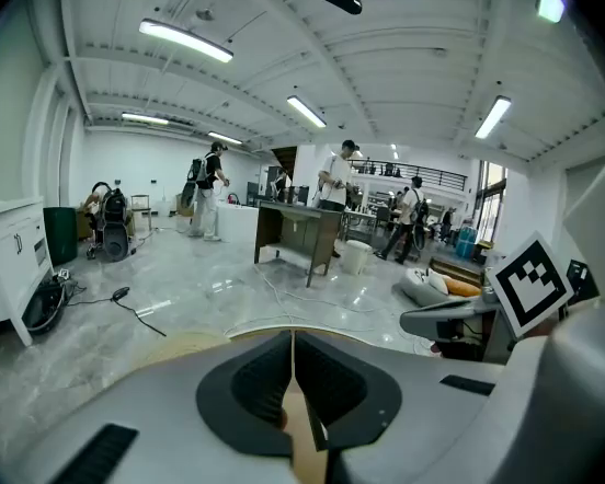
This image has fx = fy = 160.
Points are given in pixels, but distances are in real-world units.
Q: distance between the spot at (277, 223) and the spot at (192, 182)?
approx 1.69 meters
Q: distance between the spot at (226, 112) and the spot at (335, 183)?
approx 3.86 meters
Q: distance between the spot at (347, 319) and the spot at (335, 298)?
approx 0.31 meters
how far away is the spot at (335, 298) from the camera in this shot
Somewhere near 1.53 meters.
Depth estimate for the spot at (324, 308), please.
It's 1.34 meters away.
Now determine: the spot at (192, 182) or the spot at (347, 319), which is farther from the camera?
The spot at (192, 182) is the more distant one.
